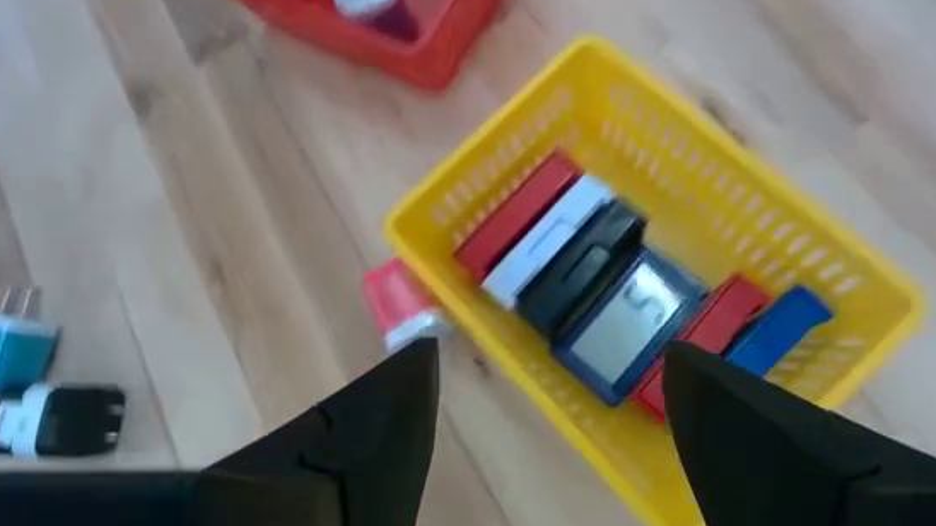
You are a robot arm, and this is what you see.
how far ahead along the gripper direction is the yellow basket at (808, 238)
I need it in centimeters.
about 9.0 centimeters
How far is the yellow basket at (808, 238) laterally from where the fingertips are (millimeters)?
right by 97 millimeters
